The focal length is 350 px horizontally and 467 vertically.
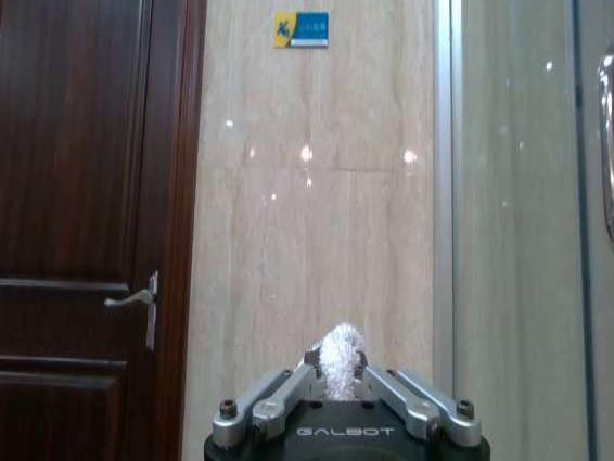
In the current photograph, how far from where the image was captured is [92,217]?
2.922 ft

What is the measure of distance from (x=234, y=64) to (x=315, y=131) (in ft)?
0.710

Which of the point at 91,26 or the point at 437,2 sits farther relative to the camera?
the point at 91,26

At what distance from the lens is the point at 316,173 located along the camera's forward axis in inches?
30.11

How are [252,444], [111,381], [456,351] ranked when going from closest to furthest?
[252,444] < [456,351] < [111,381]

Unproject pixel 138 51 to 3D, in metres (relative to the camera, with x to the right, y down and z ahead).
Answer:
(-0.433, -0.346, 0.931)

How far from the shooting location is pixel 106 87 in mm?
925

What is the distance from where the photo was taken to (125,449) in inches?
32.31

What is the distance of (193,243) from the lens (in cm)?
76.4

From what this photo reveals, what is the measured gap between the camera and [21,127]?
3.046 feet

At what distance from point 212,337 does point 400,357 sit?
392mm

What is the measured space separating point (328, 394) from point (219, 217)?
0.624 m

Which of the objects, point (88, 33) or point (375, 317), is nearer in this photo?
point (375, 317)

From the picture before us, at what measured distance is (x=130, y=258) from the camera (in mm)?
872

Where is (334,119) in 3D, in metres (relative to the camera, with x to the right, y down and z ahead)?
(0.063, -0.181, 0.775)

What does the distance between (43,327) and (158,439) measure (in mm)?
404

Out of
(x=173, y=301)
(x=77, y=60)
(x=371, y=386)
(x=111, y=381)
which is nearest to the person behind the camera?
(x=371, y=386)

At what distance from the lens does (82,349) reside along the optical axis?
854mm

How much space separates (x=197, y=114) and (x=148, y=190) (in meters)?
0.221

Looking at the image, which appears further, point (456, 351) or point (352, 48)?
point (352, 48)

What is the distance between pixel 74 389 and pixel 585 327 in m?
0.996

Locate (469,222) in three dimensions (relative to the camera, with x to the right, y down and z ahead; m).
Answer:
(0.337, -0.012, 0.718)

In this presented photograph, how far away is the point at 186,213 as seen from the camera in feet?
2.477
